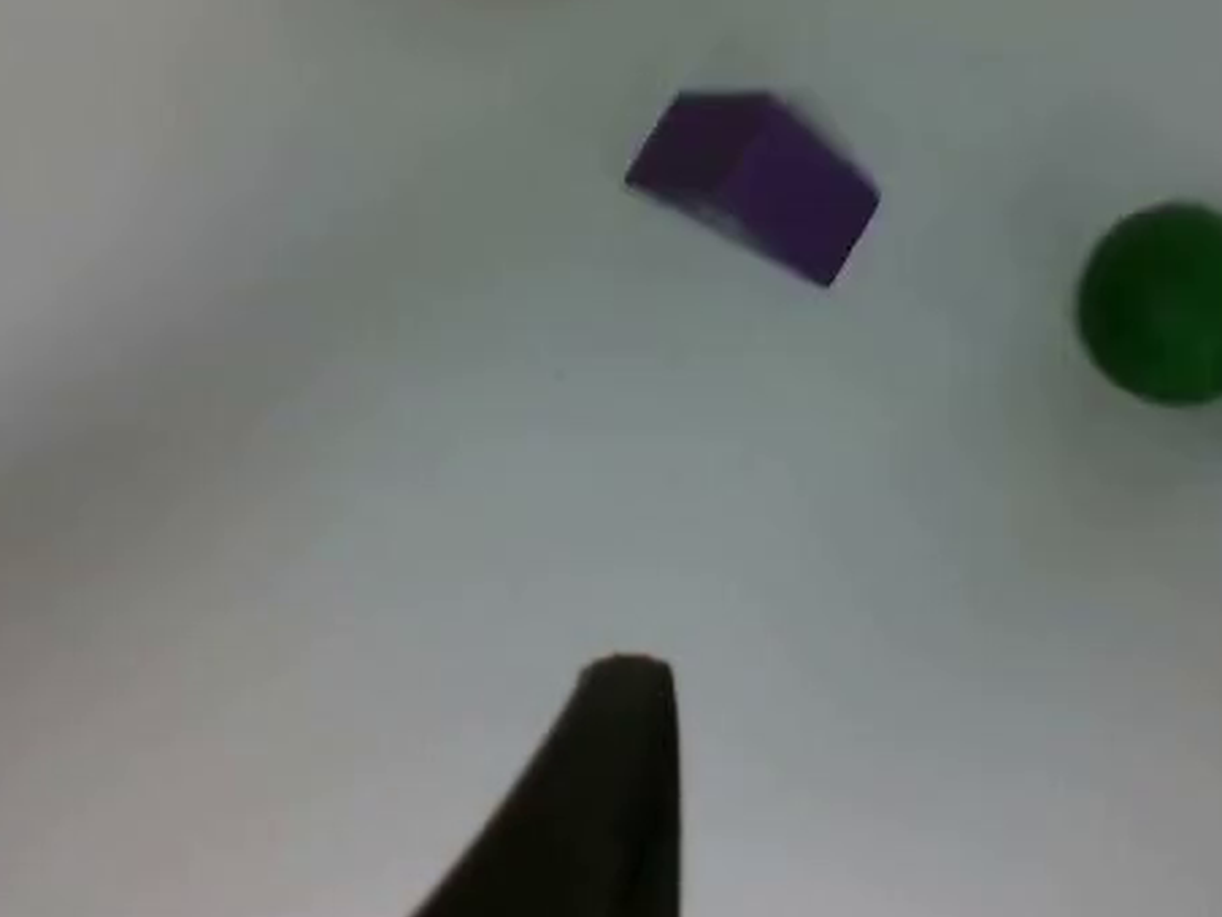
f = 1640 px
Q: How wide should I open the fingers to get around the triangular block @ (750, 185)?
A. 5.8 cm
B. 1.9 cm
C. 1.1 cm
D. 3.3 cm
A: D
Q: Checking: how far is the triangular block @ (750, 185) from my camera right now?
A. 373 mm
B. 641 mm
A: A
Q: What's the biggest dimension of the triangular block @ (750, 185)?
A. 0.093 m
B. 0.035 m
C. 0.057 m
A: C
